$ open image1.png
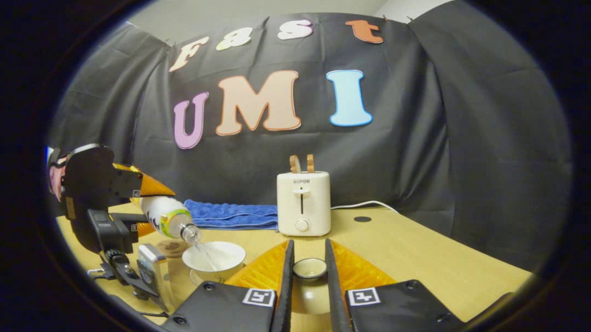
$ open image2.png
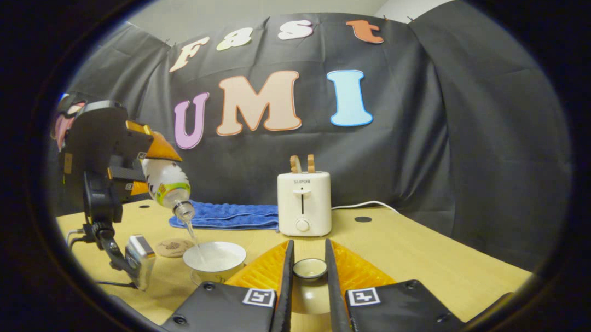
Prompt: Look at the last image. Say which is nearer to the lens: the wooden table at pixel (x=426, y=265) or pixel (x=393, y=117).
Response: the wooden table at pixel (x=426, y=265)

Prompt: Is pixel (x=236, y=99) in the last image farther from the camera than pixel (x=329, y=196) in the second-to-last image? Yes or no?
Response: yes

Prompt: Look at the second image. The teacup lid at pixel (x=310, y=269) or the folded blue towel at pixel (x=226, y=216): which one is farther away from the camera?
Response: the folded blue towel

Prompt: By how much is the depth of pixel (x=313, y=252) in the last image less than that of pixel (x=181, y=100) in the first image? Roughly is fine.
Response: 498mm

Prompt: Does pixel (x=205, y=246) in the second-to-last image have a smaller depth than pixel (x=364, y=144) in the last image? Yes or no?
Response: yes

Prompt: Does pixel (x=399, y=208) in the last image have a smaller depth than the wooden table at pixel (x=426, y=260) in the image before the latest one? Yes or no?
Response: no

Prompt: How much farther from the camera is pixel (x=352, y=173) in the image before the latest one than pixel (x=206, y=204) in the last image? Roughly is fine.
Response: 117mm

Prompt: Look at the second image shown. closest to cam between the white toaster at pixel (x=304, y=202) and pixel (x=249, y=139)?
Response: the white toaster at pixel (x=304, y=202)

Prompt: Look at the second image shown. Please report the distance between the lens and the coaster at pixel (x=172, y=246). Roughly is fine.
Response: approx. 291mm

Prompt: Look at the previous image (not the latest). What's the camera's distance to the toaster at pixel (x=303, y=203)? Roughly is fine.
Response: approx. 416mm

